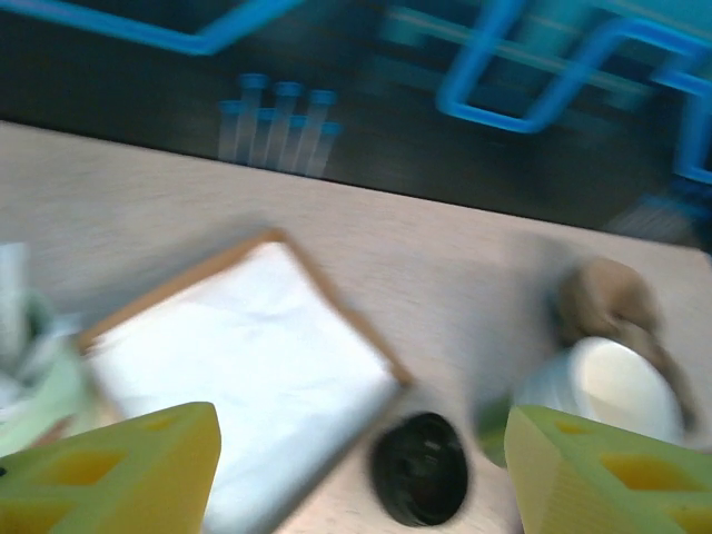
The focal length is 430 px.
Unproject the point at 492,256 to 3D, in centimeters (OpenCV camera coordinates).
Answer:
(19.0, -1.4, 60.4)

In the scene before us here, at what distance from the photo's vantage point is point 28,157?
1.520ft

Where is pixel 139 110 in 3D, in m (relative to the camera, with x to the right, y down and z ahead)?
(-0.239, -0.172, 0.474)

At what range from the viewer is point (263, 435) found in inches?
14.81

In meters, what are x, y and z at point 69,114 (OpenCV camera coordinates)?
(-0.318, -0.169, 0.475)

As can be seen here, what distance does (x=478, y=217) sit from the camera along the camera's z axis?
63.6 centimetres

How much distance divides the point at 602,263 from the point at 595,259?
0.038ft

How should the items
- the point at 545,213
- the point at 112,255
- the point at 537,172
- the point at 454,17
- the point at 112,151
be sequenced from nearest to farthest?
the point at 454,17 < the point at 112,255 < the point at 112,151 < the point at 537,172 < the point at 545,213

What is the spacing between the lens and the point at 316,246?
521mm

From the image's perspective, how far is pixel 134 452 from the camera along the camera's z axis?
0.068 meters

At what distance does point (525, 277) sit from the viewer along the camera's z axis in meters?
0.604

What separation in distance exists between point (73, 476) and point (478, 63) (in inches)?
19.06

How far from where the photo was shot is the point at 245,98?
46.8 cm

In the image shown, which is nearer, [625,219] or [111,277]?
[111,277]

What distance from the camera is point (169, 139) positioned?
0.509 metres

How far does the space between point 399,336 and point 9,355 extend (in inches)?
13.96

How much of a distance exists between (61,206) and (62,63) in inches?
5.56

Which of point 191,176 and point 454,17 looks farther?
point 191,176

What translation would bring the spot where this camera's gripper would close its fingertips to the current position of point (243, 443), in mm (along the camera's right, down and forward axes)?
(-98, 117, 275)

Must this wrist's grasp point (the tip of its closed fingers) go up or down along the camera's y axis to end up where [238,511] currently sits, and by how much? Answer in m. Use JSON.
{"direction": "down", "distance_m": 0.159}

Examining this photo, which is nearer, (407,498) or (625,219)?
(407,498)

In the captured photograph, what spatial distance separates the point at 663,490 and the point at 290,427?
360 mm

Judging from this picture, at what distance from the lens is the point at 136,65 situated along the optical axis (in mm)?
430

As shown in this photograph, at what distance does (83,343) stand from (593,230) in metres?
0.718

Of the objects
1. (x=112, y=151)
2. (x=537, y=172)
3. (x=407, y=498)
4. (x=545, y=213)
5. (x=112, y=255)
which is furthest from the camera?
(x=545, y=213)

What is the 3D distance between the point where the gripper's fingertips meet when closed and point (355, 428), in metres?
0.331

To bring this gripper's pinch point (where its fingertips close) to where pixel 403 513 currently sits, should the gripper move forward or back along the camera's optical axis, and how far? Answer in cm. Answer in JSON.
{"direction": "forward", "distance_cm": 25.8}
